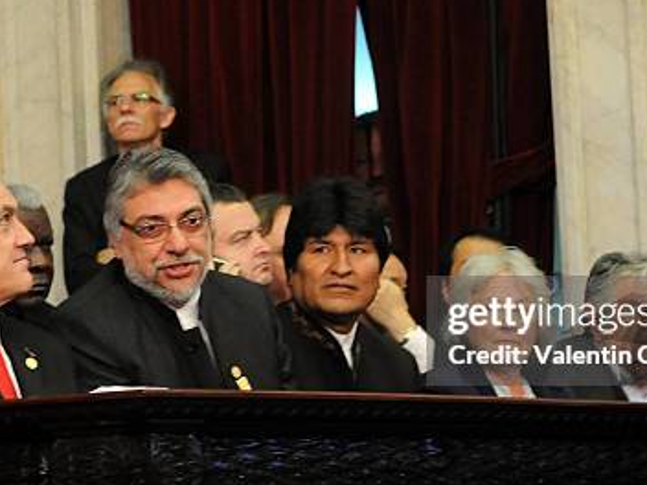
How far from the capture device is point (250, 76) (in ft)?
28.1

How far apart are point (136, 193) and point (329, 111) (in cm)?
350

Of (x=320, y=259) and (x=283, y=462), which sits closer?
(x=283, y=462)

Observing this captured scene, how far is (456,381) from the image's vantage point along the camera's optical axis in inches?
176

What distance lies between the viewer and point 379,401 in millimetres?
3721

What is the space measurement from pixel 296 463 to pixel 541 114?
183 inches

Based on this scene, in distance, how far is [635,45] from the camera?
7697mm

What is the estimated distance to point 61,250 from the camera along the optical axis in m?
8.49

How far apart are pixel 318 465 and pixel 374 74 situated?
16.0 feet

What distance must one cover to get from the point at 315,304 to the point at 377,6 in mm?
3170

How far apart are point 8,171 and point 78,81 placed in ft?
1.40

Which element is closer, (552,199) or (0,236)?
(0,236)

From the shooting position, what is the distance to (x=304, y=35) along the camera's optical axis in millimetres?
8515

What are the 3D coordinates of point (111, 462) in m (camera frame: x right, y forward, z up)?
(-0.33, 3.59, -0.34)

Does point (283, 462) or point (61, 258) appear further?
point (61, 258)

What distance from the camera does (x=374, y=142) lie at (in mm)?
8515

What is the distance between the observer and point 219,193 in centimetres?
664

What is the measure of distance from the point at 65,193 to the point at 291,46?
1.11 meters

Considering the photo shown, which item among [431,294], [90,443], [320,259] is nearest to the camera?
[90,443]

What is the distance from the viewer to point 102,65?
28.8ft

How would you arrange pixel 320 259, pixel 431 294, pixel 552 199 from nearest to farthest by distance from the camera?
pixel 431 294, pixel 320 259, pixel 552 199

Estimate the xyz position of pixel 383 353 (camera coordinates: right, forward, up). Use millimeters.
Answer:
(138, 5434, -258)

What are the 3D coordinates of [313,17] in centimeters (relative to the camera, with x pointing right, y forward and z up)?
(-4, 851, 82)
